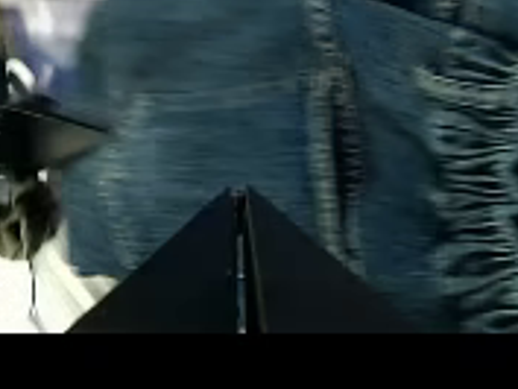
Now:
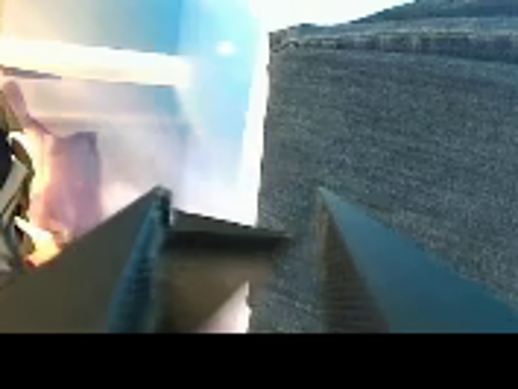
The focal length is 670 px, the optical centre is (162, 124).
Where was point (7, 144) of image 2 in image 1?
[4, 75]
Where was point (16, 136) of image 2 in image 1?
[15, 63]
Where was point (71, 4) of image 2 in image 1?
out of view
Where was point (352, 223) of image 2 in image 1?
on the gripper
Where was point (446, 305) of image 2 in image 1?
on the gripper
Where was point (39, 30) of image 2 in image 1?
out of view
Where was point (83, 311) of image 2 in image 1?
on the gripper
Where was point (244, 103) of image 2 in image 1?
hidden
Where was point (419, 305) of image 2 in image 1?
on the gripper
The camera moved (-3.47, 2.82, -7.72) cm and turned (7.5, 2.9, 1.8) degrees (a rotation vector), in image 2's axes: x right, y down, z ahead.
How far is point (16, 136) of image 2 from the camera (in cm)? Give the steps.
In image 1: (15, 63)
Lens distortion: small
With the camera's turn undone = (15, 63) rotated by (-7.5, -2.9, -1.8) degrees = (-21, 156)
Disparity in x = -21 - 16 = -37 px
Pixels from centre = -21 - 162 = -183 px
Depth = (focal length · move right - pixels from centre · move ahead) / disparity = (670 · (-3.47) - (-183) · (-7.72)) / (-37) = (-2324.9 - 1412.76) / (-37) = -3737.66 / (-37) = 101.0 cm
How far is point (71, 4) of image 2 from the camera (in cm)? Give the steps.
In image 1: out of view, so can't triangulate
Depth ≈ 88.4 cm
